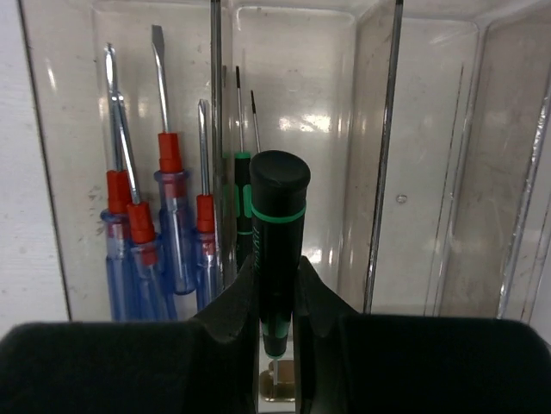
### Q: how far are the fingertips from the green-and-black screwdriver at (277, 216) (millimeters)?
61 millimeters.

